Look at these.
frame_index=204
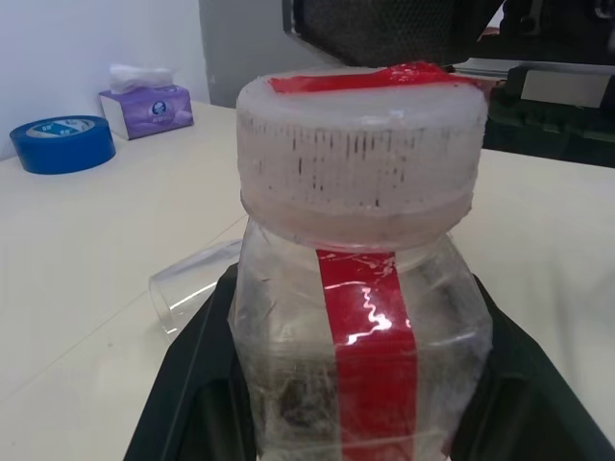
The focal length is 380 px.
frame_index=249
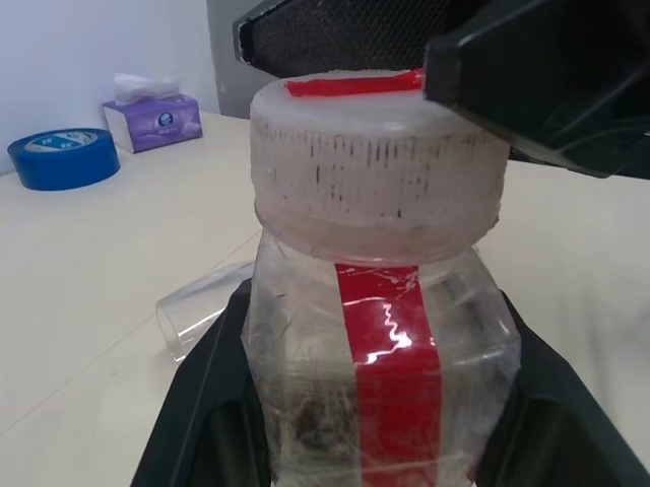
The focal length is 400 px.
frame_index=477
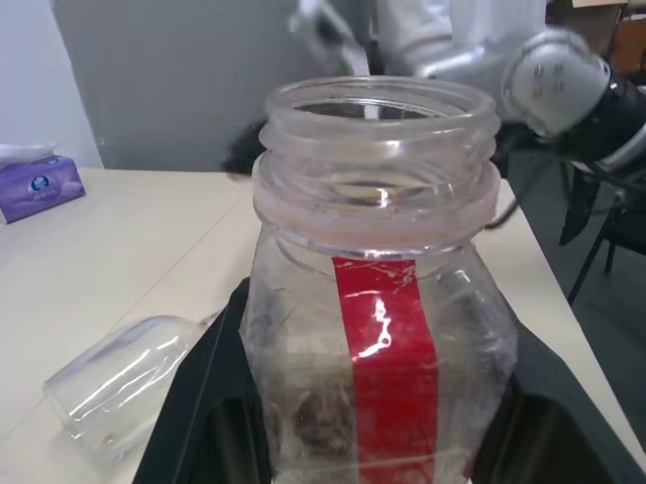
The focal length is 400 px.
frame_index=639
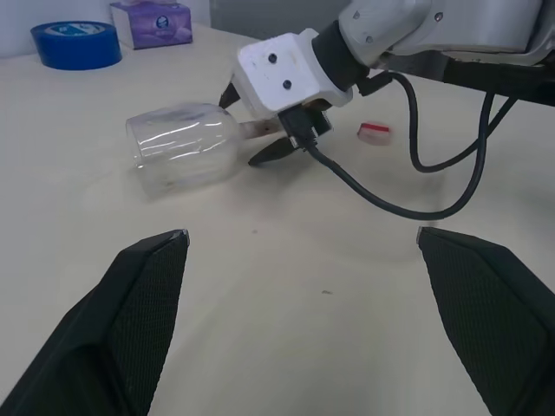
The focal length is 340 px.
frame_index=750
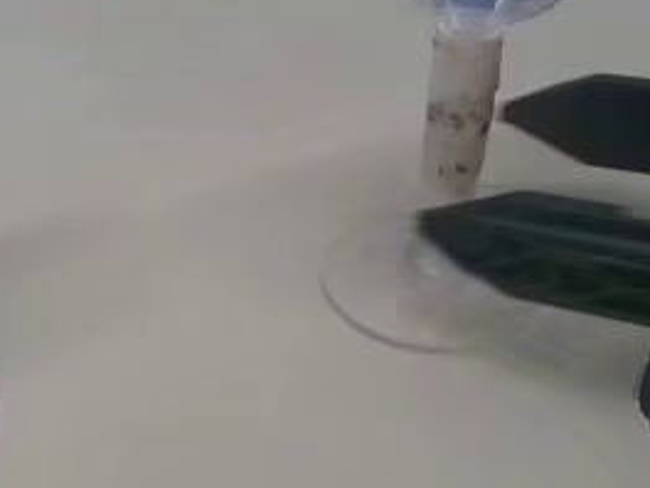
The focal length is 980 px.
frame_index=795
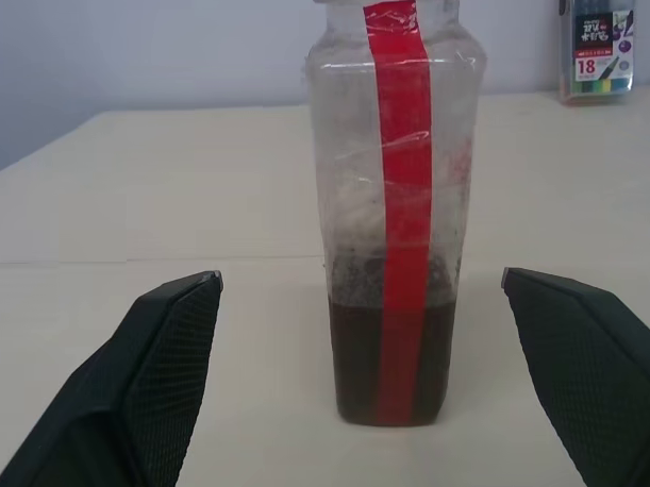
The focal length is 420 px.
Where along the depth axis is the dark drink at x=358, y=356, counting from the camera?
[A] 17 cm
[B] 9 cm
A
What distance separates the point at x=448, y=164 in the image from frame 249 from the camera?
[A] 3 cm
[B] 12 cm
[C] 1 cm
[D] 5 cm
D
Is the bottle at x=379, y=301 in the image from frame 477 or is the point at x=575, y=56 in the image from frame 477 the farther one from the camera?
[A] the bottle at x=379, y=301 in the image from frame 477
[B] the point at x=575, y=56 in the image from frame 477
B
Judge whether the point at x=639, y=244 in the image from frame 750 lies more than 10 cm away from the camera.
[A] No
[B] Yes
B
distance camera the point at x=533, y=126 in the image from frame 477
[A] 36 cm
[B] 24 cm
B
